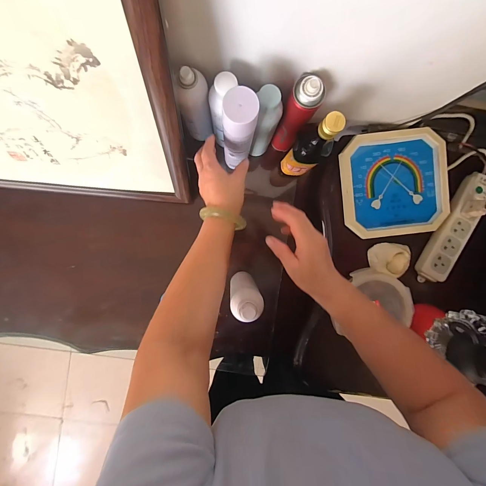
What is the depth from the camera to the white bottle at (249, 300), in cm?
51.8
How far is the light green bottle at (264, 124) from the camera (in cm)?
52.6
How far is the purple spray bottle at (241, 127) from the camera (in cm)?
46.3
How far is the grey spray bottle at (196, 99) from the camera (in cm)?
52.8
